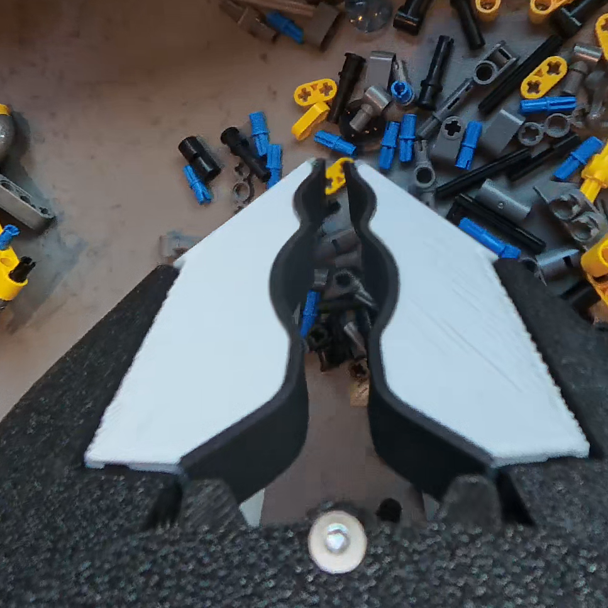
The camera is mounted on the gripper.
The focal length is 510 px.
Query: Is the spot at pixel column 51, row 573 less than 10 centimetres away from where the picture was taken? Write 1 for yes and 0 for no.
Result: 1
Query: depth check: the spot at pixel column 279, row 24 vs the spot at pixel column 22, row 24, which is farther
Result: The spot at pixel column 22, row 24.
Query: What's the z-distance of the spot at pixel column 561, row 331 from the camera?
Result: Approximately 8.1 centimetres.
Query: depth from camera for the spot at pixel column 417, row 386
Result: Approximately 7.4 centimetres.
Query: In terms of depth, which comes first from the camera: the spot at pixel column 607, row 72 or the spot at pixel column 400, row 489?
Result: The spot at pixel column 607, row 72.
